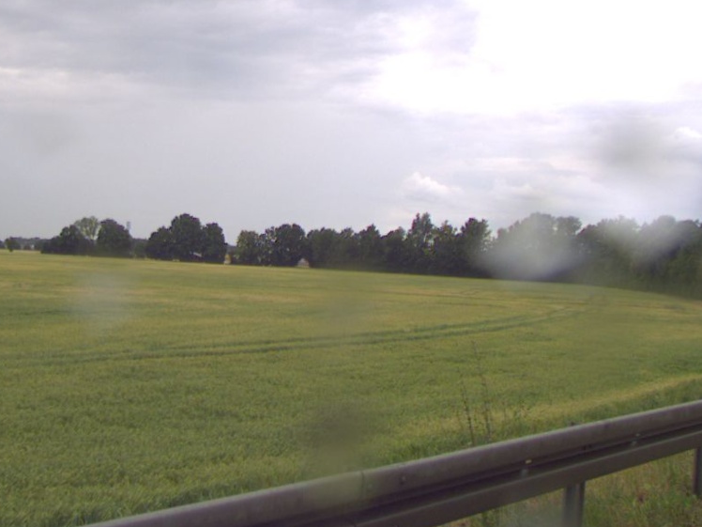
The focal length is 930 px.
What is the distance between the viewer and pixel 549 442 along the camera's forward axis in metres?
16.6

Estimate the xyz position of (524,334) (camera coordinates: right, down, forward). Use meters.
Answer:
(7.93, 3.30, 46.99)

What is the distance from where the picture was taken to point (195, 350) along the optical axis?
93.1 ft

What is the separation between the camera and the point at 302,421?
1701 centimetres

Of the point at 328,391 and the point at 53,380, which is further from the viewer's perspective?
the point at 328,391

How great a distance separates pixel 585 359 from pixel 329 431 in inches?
816

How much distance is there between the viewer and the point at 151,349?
1077 inches

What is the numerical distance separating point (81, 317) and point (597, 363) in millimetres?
20779

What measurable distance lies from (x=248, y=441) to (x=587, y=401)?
1022 cm

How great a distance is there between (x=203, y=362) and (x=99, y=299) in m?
30.2

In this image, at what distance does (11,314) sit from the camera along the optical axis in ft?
130

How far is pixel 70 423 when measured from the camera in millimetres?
15132

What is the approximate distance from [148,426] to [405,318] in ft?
124

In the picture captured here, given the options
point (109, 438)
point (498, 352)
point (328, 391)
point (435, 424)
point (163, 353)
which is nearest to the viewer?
point (109, 438)

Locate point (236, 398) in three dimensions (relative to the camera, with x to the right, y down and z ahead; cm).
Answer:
(-237, 270, 1921)

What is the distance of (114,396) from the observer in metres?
18.3

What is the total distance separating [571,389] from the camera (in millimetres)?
24414

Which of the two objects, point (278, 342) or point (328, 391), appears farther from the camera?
point (278, 342)

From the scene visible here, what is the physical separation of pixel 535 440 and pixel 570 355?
19.6 m

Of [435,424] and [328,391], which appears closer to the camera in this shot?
[435,424]

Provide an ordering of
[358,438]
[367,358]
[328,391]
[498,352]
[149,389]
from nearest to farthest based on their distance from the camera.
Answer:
[358,438] → [149,389] → [328,391] → [367,358] → [498,352]

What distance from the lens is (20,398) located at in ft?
55.1

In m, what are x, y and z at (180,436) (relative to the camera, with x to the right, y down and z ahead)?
(-2.68, 2.64, 14.54)
